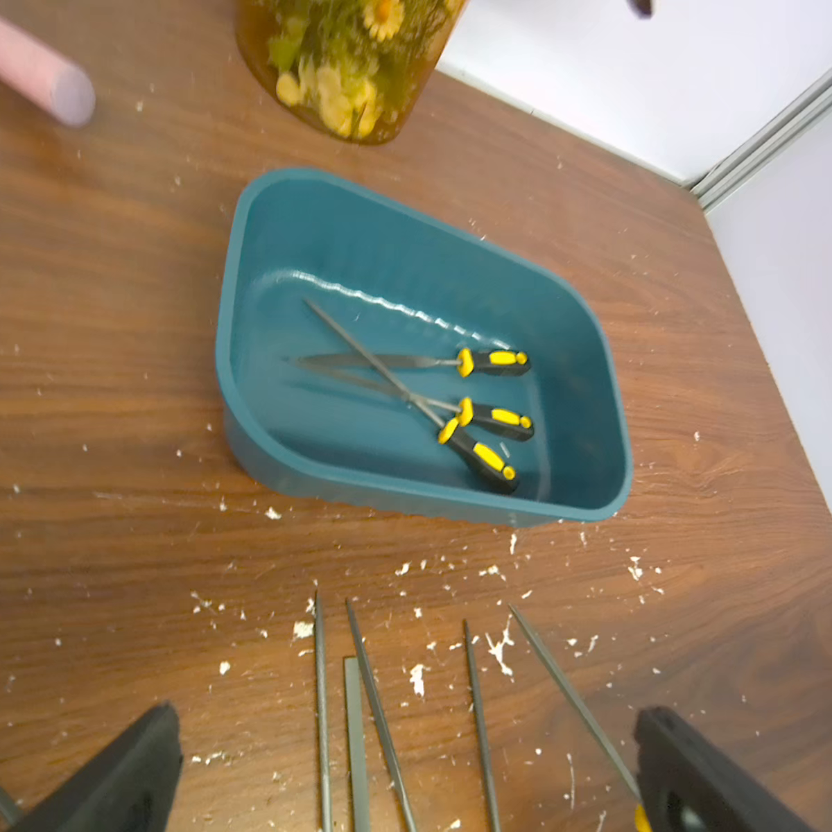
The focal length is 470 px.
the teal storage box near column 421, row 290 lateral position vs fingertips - Right: 1.4 centimeters.
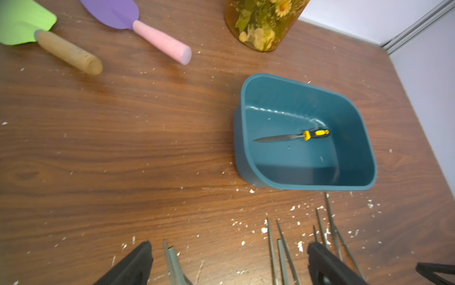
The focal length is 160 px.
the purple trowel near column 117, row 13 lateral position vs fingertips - Left: 17.9 centimeters.
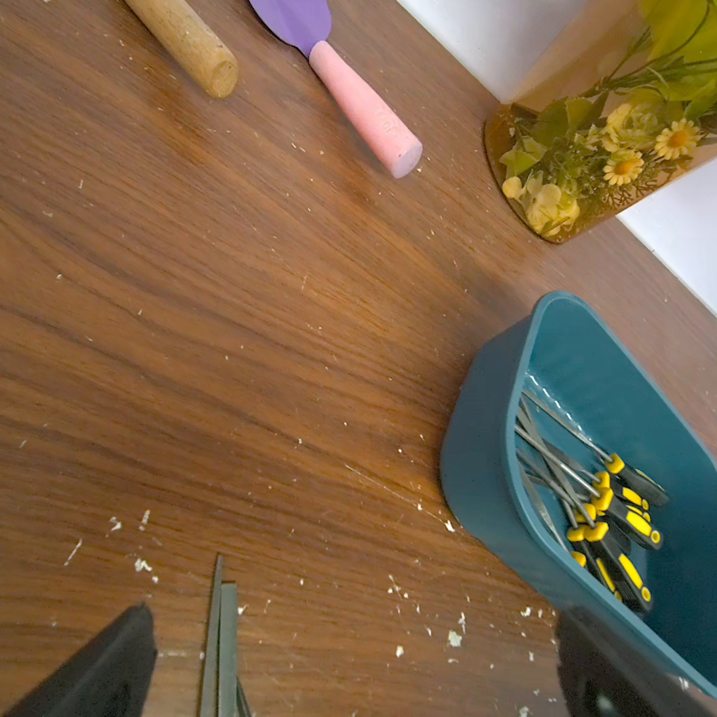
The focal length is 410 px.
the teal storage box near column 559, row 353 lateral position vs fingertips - Right: 16.0 centimeters.
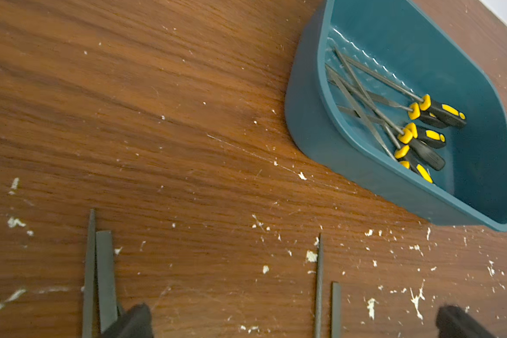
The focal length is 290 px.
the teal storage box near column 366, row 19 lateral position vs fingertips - Right: 7.3 centimeters.
